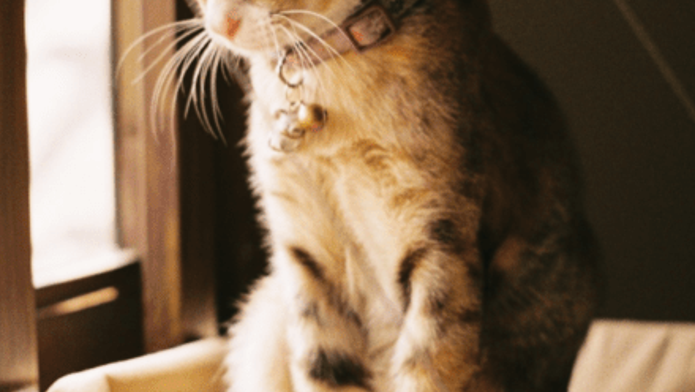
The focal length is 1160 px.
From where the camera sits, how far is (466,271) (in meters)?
0.80

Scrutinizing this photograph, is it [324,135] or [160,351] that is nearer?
[324,135]

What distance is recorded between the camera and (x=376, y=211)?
0.82 meters

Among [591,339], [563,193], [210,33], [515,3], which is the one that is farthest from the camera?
[515,3]

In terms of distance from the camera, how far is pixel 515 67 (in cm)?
93

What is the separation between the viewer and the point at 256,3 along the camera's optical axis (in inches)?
30.6

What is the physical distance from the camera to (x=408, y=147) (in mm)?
798

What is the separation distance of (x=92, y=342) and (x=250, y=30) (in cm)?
37

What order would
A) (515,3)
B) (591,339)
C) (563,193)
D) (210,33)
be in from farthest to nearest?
1. (515,3)
2. (591,339)
3. (563,193)
4. (210,33)

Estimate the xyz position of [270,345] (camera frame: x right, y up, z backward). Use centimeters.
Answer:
(-6, -12, -96)

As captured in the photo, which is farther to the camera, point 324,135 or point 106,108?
point 106,108

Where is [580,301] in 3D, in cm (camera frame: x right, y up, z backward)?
(19, -8, -95)

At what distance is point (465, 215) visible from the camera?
807 mm

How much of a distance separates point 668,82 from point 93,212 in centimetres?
87

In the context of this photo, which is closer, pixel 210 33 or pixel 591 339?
pixel 210 33

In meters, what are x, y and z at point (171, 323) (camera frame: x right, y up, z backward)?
(-0.16, -0.12, -1.09)

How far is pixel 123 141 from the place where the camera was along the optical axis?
104cm

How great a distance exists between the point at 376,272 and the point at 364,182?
0.23ft

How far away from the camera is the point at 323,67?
0.81 m

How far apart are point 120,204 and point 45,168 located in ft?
0.45

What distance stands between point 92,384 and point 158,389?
8cm

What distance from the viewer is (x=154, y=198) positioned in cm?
109

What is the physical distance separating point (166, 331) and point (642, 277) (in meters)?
0.79
